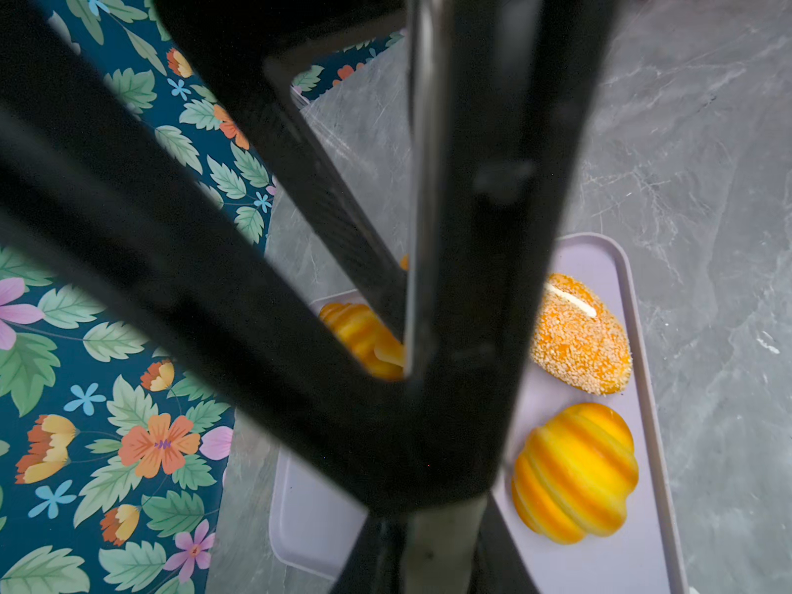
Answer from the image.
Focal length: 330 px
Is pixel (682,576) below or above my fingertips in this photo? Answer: below
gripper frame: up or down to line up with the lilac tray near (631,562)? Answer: down
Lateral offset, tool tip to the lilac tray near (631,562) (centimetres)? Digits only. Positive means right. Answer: 12.6
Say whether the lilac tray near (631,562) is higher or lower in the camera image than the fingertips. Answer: lower
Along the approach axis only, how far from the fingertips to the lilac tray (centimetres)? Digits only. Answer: 5.5
